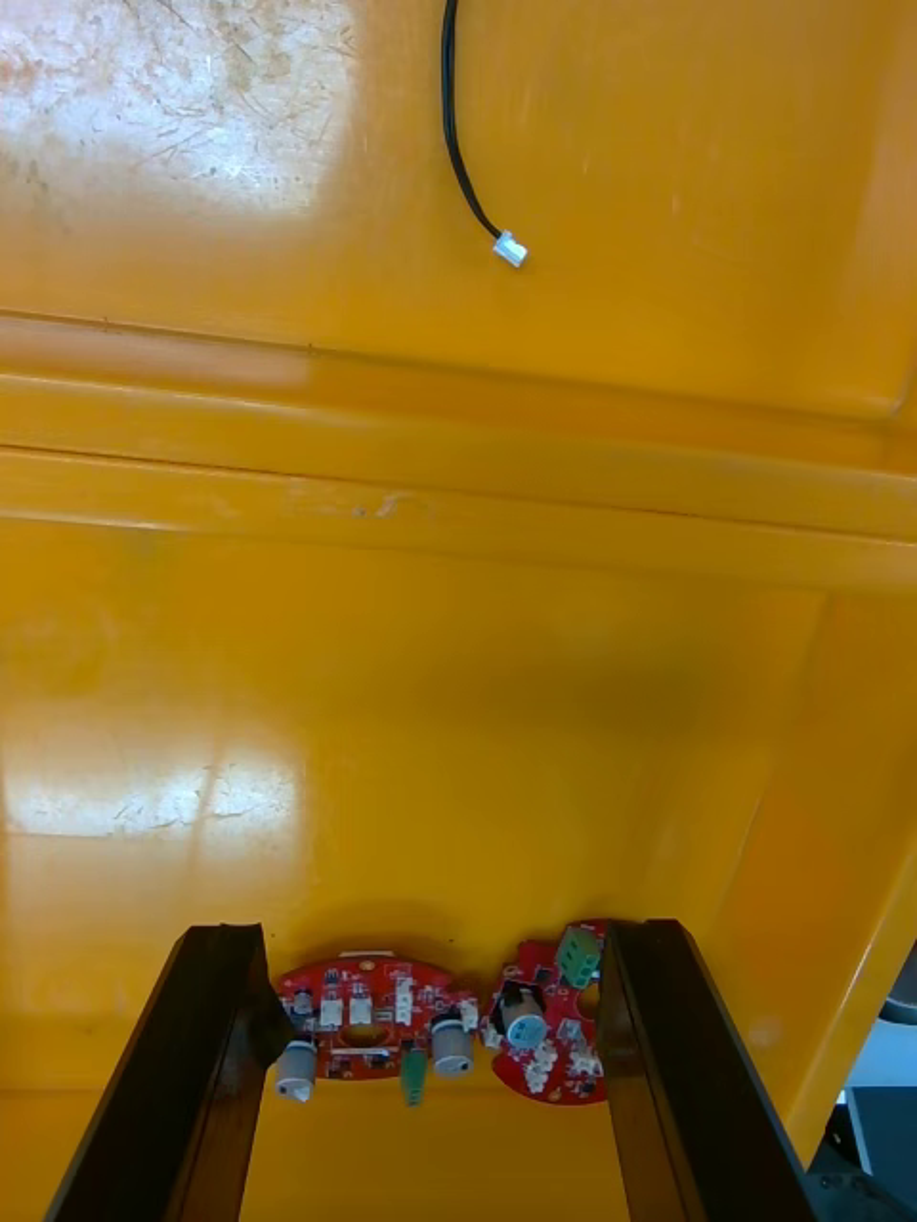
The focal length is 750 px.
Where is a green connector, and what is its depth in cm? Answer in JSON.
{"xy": [577, 957], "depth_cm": 28.9}
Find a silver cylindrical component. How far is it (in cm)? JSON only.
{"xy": [297, 1066], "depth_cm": 28.5}
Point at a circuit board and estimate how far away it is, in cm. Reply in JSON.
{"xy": [358, 1016], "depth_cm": 27.7}
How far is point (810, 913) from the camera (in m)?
0.253
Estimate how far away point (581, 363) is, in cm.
21.6
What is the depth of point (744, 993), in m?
0.289
